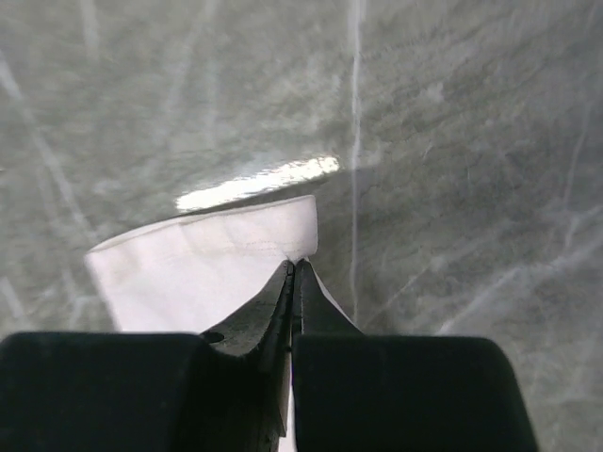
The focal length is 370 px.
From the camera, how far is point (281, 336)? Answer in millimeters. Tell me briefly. Point (281, 336) sits about 76 millimetres away.
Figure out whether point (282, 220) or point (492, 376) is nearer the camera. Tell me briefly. Should be point (492, 376).
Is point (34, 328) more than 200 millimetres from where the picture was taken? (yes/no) Yes
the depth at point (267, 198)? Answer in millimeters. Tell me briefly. That's 197 millimetres.
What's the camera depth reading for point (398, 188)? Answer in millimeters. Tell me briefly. Somewhere near 178 millimetres.
